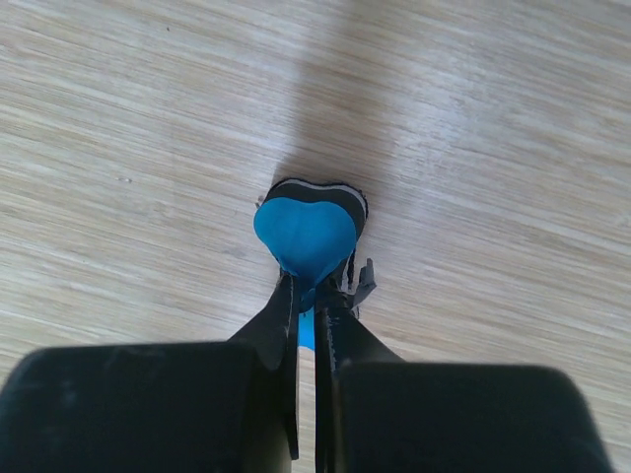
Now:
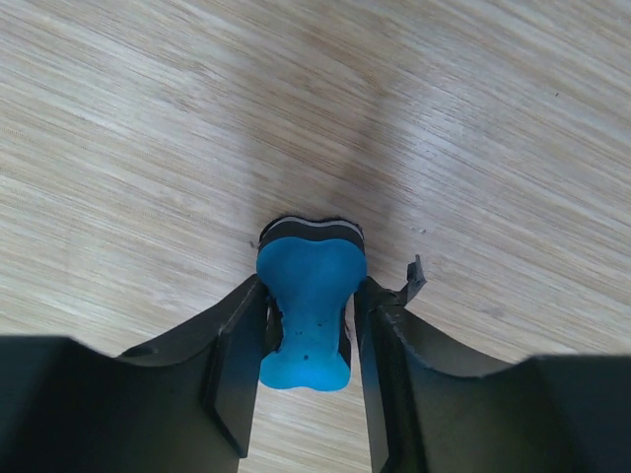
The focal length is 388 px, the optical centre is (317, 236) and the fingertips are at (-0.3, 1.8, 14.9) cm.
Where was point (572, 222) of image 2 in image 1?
[253, 153]
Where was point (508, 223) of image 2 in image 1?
[196, 162]
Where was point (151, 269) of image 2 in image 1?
out of view
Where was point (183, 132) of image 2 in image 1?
out of view
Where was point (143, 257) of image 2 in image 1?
out of view
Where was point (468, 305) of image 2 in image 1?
[208, 248]
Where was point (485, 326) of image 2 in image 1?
[235, 267]
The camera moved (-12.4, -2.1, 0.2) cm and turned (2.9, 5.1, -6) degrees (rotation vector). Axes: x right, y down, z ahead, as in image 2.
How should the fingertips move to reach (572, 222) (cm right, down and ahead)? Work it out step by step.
Match in image 1: (253, 153)
Lens distortion: small
Corrected for the turn = (253, 153) rotated by (-2.9, -5.1, 6) degrees = (226, 164)
Shift in x = 226 - 572 = -346 px
Pixels from centre = 226 - 317 = -91 px
Depth = (focal length * move right - pixels from centre * move ahead) / shift = (388 * (-12.4) - (-91) * 0.2) / (-346) = (-4811.2 - (-18.2)) / (-346) = -4793 / (-346) = 13.9 cm
Right of the camera = (x - centre x) * depth / focal length = (572 - 317) * 13.9 / 388 = 9.1 cm
Down from the camera = (y - centre y) * depth / focal length = (222 - 236) * 13.9 / 388 = -0.5 cm
Offset = (right, down, depth) - fingertips = (9.1, -0.5, 13.9) - (-0.3, 1.8, 14.9) = (9.4, -2.3, -1.0) cm
Between the fingers? no
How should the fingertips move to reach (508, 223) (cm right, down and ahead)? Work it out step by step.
Match in image 1: (196, 162)
Lens distortion: small
Corrected for the turn = (196, 162) rotated by (-2.9, -5.1, 6) degrees = (166, 166)
Shift in x = 166 - 508 = -342 px
Pixels from centre = 166 - 317 = -151 px
Depth = (focal length * move right - pixels from centre * move ahead) / shift = (388 * (-12.4) - (-151) * 0.2) / (-342) = (-4811.2 - (-30.2)) / (-342) = -4781 / (-342) = 14.0 cm
Right of the camera = (x - centre x) * depth / focal length = (508 - 317) * 14.0 / 388 = 6.9 cm
Down from the camera = (y - centre y) * depth / focal length = (223 - 236) * 14.0 / 388 = -0.5 cm
Offset = (right, down, depth) - fingertips = (6.9, -0.5, 14.0) - (-0.3, 1.8, 14.9) = (7.2, -2.3, -0.9) cm
Between the fingers? no
